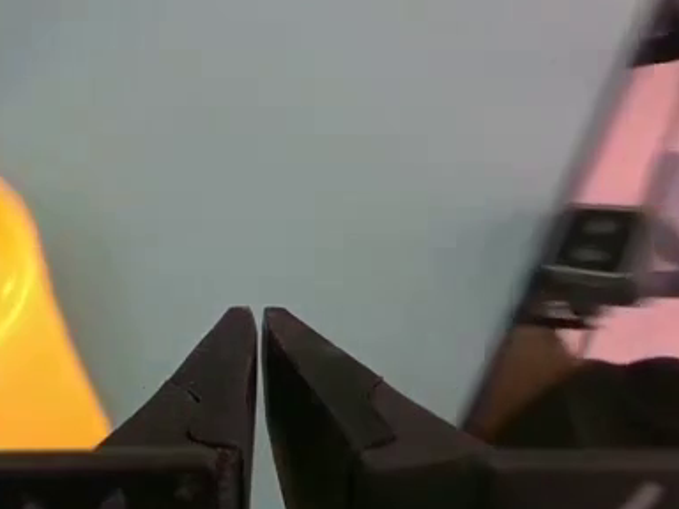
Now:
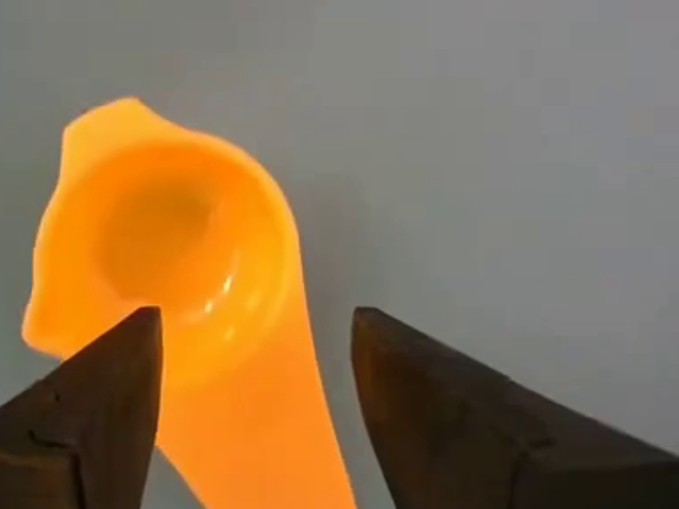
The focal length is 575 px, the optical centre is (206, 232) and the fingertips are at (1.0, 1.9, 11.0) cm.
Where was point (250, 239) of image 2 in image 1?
out of view
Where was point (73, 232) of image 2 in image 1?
out of view
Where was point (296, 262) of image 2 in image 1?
[36, 260]
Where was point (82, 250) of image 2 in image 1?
out of view
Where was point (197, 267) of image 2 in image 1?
out of view
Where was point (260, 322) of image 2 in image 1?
[12, 310]
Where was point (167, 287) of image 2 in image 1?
out of view
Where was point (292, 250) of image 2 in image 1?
[31, 252]
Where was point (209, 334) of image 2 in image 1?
out of view
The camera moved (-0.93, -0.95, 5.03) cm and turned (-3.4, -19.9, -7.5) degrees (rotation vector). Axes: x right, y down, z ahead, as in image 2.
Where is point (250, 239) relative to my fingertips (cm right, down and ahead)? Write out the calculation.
Same point in image 1: out of view, so can't triangulate
Depth by eye ≈ 12.0 cm
Right of the camera = (x - centre x) * depth / focal length = (250 - 206) * 12.0 / 575 = 0.9 cm
Down from the camera = (y - centre y) * depth / focal length = (239 - 232) * 12.0 / 575 = 0.1 cm
Offset = (right, down, depth) - fingertips = (0.9, 0.1, 12.0) - (1.0, 1.9, 11.0) = (-0.1, -1.8, 1.0) cm
Would the fingertips close on that exact spot? no
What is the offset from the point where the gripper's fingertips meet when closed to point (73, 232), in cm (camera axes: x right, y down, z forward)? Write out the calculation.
Same point in image 1: out of view, so can't triangulate
Depth by eye ≈ 11.1 cm
Right of the camera = (x - centre x) * depth / focal length = (73 - 206) * 11.1 / 575 = -2.6 cm
Down from the camera = (y - centre y) * depth / focal length = (232 - 232) * 11.1 / 575 = 0.0 cm
Offset = (right, down, depth) - fingertips = (-2.6, 0.0, 11.1) - (1.0, 1.9, 11.0) = (-3.6, -1.9, 0.1) cm
Would the fingertips close on that exact spot? maybe
